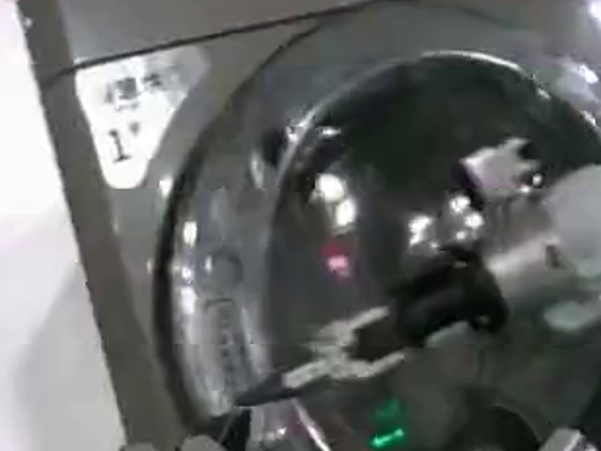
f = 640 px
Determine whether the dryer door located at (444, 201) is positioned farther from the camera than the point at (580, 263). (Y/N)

Y

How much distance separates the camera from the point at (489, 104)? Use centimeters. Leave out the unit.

65.7

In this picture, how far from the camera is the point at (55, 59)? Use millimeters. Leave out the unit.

649

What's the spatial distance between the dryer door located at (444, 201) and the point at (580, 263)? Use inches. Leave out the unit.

7.1

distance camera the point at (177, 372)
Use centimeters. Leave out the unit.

58.9

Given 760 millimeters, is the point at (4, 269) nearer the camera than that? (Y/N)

N

